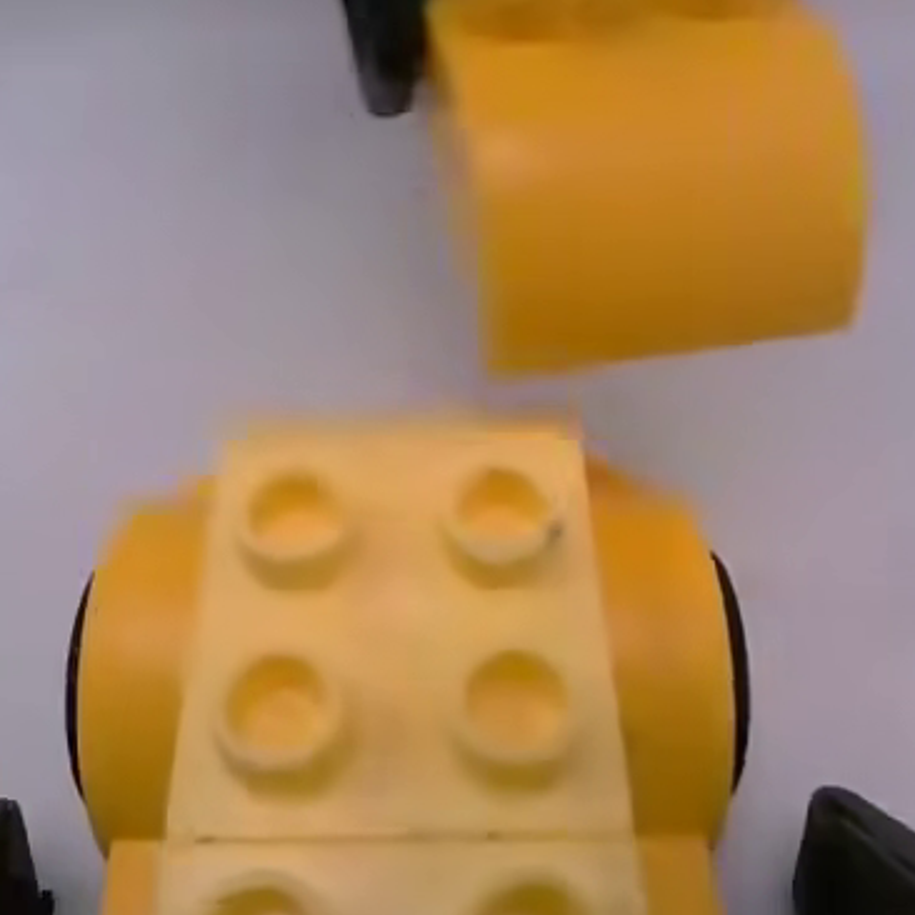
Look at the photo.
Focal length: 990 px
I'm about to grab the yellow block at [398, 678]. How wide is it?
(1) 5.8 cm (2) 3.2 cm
(2)
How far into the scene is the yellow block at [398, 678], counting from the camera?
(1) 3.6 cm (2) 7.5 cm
(2)
